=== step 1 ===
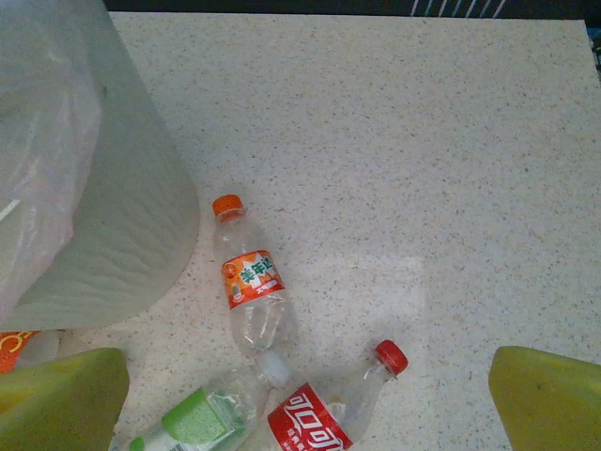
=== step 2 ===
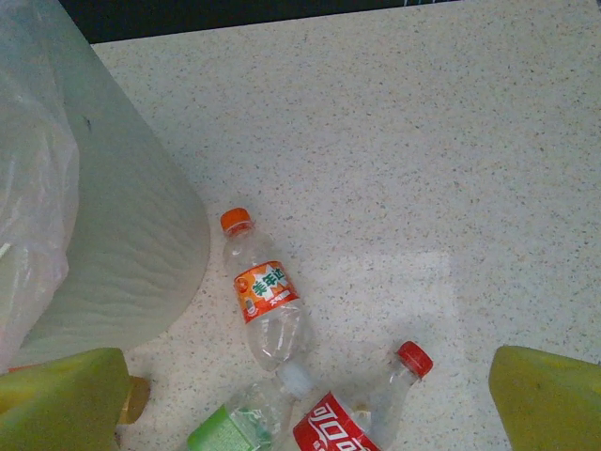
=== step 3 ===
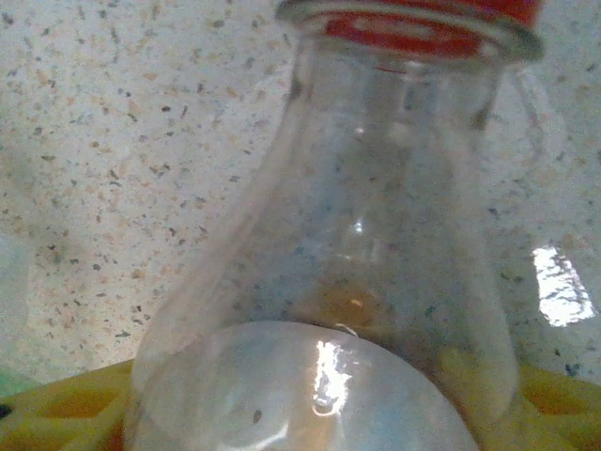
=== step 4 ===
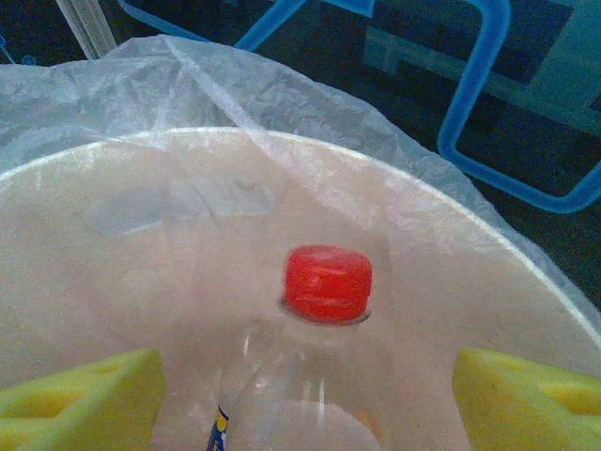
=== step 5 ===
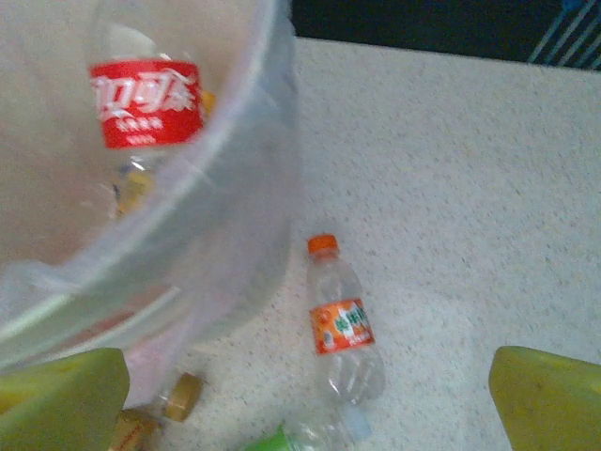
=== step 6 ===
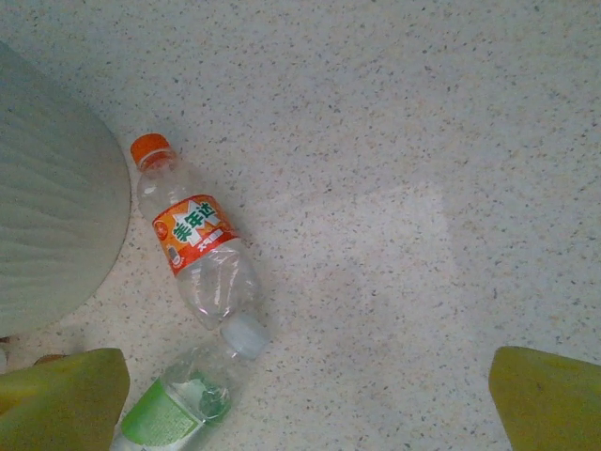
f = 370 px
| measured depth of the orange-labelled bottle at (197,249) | 0.25 m. |
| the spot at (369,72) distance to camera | 0.31 m. |
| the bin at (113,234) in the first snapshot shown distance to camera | 0.22 m. |
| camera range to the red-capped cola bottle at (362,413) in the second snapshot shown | 0.29 m. |
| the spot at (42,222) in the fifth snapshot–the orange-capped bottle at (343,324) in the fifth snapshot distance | 0.27 m. |
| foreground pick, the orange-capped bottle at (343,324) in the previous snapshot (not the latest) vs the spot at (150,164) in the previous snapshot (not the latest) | The spot at (150,164) in the previous snapshot (not the latest). |
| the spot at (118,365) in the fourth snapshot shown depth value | 0.08 m. |
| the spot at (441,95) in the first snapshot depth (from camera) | 0.45 m. |
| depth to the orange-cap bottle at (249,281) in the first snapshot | 0.33 m. |
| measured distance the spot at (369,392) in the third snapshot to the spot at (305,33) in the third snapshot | 0.07 m. |
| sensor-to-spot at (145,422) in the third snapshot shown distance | 0.06 m. |
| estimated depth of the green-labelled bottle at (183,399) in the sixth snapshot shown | 0.24 m. |
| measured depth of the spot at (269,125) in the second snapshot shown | 0.44 m. |
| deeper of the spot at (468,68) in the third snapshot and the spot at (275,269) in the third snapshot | The spot at (275,269) in the third snapshot. |
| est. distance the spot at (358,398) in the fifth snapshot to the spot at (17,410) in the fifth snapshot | 0.29 m. |
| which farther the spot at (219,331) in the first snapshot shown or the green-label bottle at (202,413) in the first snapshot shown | The spot at (219,331) in the first snapshot shown. |
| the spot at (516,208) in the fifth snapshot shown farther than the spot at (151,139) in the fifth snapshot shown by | 0.20 m. |
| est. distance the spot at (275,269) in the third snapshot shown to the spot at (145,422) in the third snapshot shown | 0.04 m. |
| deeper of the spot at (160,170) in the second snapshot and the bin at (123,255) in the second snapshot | The spot at (160,170) in the second snapshot. |
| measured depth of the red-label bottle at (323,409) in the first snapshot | 0.29 m. |
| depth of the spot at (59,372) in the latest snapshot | 0.08 m. |
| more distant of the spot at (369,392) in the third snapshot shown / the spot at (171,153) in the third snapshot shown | The spot at (171,153) in the third snapshot shown. |
